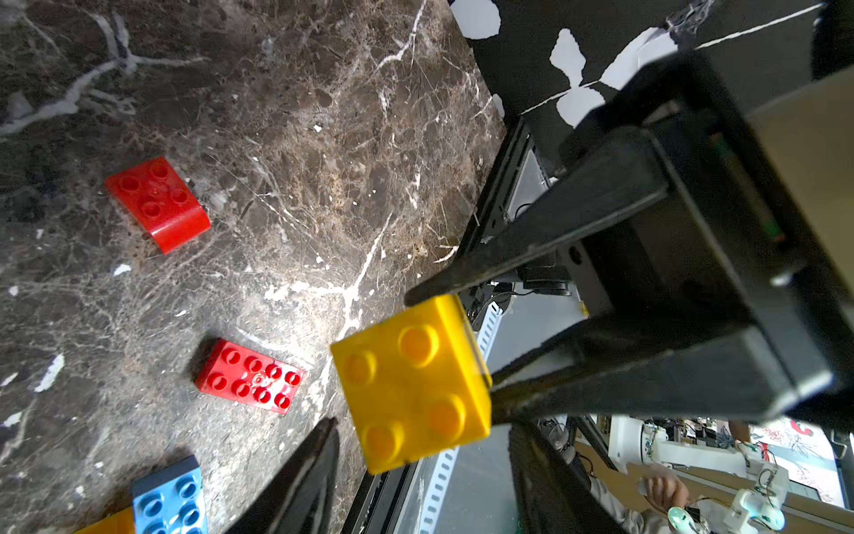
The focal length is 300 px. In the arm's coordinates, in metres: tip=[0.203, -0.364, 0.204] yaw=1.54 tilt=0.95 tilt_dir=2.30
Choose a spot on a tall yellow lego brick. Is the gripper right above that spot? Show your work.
Tall yellow lego brick: pixel (416, 382)
Going straight down, the gripper lands at: (251, 360)
Error right in the picture ≈ -0.021 m, after correcting for the viewing angle (in raw pixels, the point is right of the landing spot)
Error up in the picture ≈ 0.020 m, after correcting for the viewing angle (in raw pixels, the point is below the landing spot)
Picture right, in the arm's axes = (cos(yaw), sin(yaw)) = (cos(1.54), sin(1.54)) = (0.031, 1.000)
Picture up, in the arm's axes = (-sin(yaw), cos(yaw)) = (-1.000, 0.031)
Move = error right × picture right + error up × picture up = -0.021 × (0.031, 1.000) + 0.020 × (-1.000, 0.031) = (-0.021, -0.020) m
Goal = tip + move = (0.203, -0.364) + (-0.021, -0.020) = (0.182, -0.384) m
Distance to move = √((-0.021)² + (-0.020)²) = 0.029 m
Lined up (within 0.02 m)? 0.029 ≥ 0.02, so no
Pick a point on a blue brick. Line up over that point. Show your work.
Blue brick: pixel (167, 494)
Going straight down, the gripper lands at: (251, 360)
Error right in the picture ≈ -0.040 m
Error up in the picture ≈ -0.067 m
Picture right, in the arm's axes = (cos(yaw), sin(yaw)) = (cos(1.54), sin(1.54)) = (0.031, 1.000)
Picture up, in the arm's axes = (-sin(yaw), cos(yaw)) = (-1.000, 0.031)
Move = error right × picture right + error up × picture up = -0.040 × (0.031, 1.000) + (-0.067) × (-1.000, 0.031) = (0.066, -0.042) m
Goal = tip + move = (0.203, -0.364) + (0.066, -0.042) = (0.269, -0.406) m
Distance to move = √(0.066² + (-0.042)²) = 0.078 m
Lined up to begin with (within 0.02 m)? 0.078 ≥ 0.02, so no
